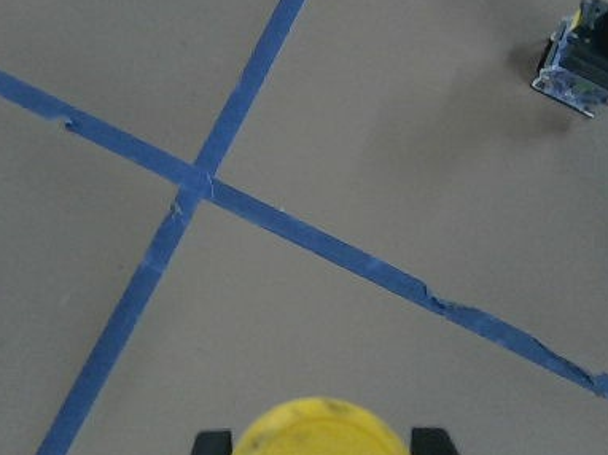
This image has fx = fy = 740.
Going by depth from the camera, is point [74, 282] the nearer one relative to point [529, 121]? yes
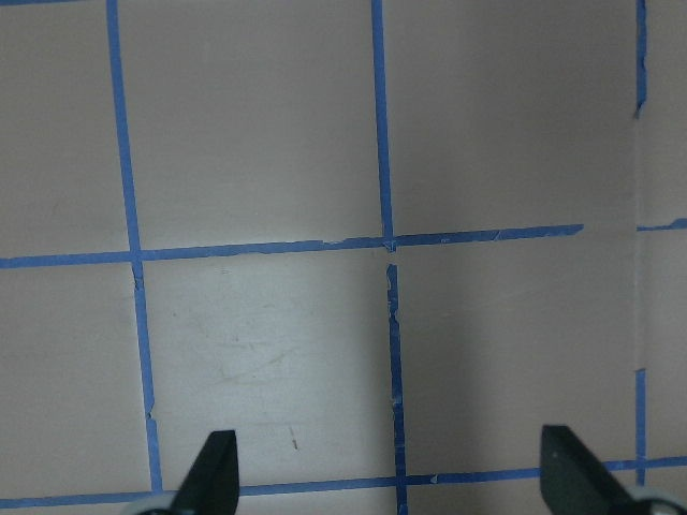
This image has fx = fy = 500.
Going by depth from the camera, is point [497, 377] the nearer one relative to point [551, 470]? no
